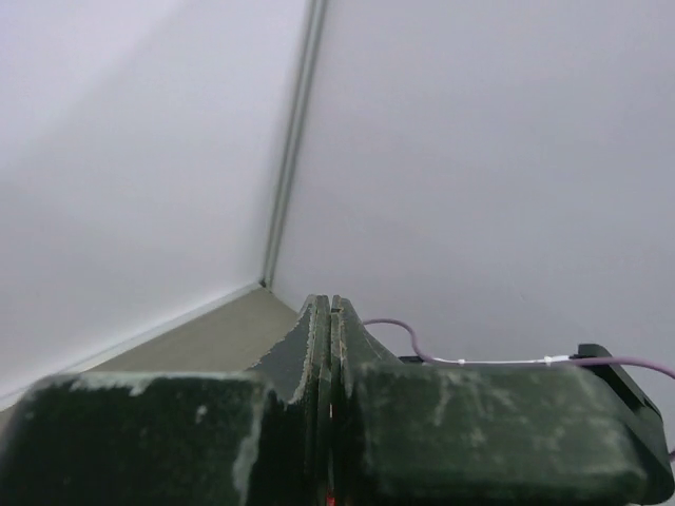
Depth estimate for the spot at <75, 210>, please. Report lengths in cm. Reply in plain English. Somewhere near 64.6cm.
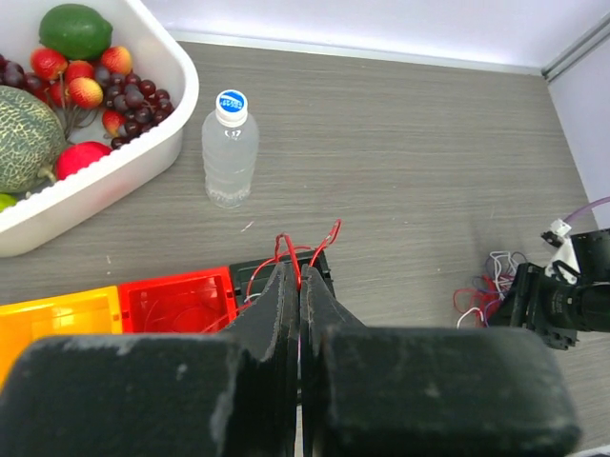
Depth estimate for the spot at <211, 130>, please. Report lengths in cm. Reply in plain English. Somewhere near 38.7cm.
